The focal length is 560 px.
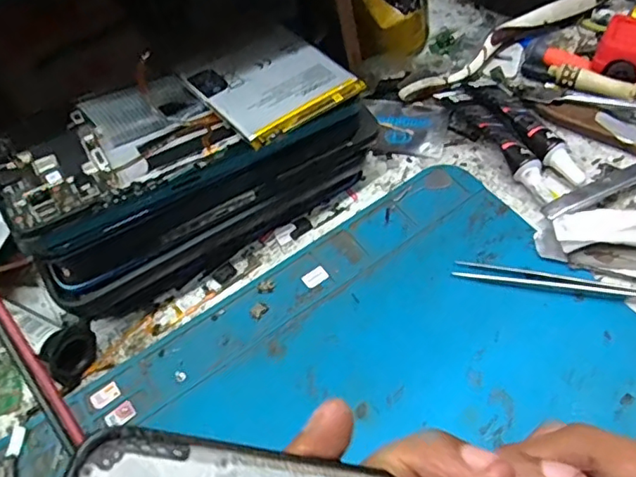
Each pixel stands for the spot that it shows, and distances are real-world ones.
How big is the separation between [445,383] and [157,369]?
0.141 meters

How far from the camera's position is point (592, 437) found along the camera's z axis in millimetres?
160

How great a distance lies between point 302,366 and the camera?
273 millimetres

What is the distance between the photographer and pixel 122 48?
33.0cm

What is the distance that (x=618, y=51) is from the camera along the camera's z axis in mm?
316

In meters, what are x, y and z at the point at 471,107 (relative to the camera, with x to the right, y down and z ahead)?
(0.095, -0.081, 0.337)

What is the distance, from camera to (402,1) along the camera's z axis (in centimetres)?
36.8

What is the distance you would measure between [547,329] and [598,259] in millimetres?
47

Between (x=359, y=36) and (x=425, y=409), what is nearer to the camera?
(x=425, y=409)

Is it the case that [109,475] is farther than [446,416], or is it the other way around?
[446,416]

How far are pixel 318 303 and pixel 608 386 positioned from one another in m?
0.145

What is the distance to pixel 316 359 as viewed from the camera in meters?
0.274

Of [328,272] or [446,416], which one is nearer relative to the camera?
[446,416]

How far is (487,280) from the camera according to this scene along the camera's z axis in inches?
10.85

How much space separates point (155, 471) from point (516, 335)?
186 millimetres

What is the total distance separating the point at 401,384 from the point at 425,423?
0.022 metres

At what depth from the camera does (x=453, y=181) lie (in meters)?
0.320

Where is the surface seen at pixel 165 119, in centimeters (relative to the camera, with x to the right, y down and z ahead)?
(-7.0, -5.6, 27.6)

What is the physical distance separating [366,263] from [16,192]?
0.160 m

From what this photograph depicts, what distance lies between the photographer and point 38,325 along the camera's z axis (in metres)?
0.294

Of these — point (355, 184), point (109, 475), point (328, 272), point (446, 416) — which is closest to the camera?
point (109, 475)

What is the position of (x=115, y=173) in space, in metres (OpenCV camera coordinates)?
(-0.086, -0.028, 0.257)

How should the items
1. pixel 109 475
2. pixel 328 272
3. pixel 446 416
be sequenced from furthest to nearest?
1. pixel 328 272
2. pixel 446 416
3. pixel 109 475
